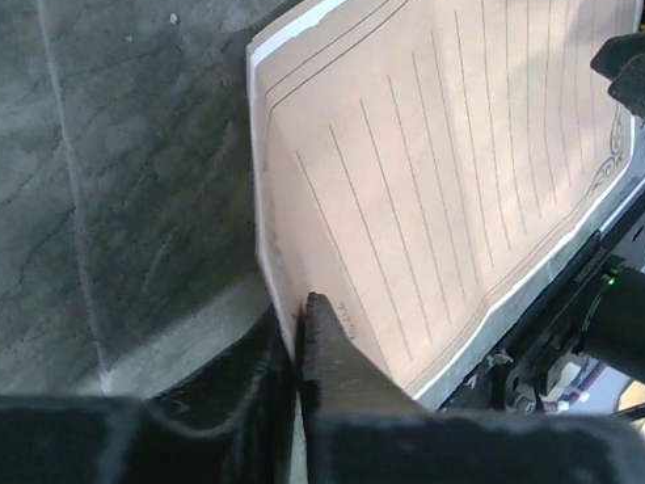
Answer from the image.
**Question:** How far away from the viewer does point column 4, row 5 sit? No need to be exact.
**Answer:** 9 cm

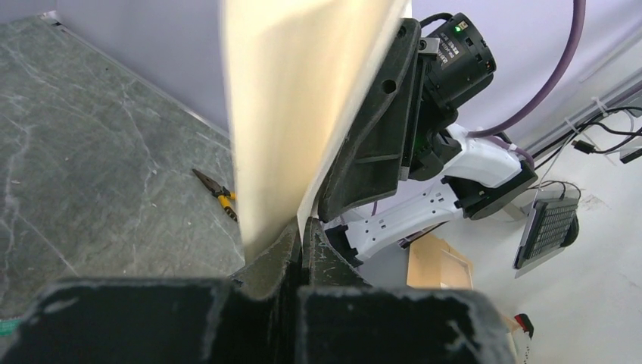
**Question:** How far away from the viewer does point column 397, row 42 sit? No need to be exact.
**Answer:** 18 cm

